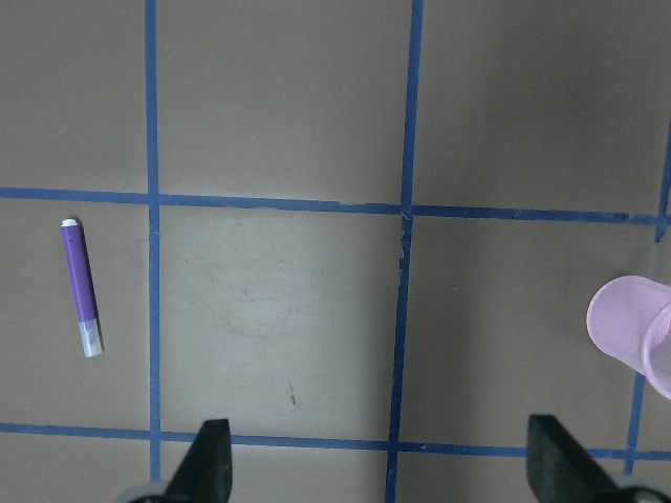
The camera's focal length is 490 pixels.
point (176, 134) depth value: 45.5 cm
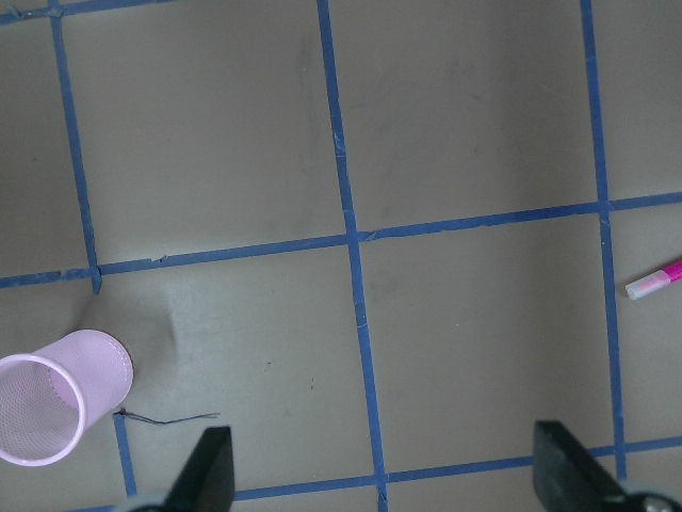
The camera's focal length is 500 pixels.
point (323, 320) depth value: 47.5 cm
